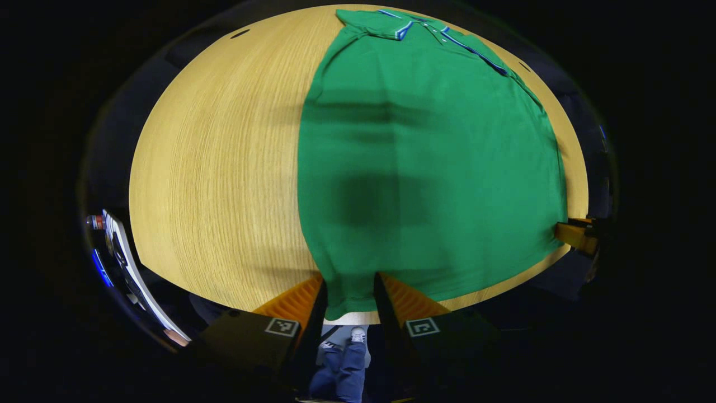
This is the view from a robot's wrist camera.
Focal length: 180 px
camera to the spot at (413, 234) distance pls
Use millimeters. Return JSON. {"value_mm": 139}
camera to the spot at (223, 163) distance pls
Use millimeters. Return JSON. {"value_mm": 129}
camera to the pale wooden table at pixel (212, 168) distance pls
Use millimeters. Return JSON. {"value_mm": 128}
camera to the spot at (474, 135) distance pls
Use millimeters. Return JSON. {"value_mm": 138}
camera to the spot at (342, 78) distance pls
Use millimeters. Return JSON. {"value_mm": 131}
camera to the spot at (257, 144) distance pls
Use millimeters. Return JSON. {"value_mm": 131}
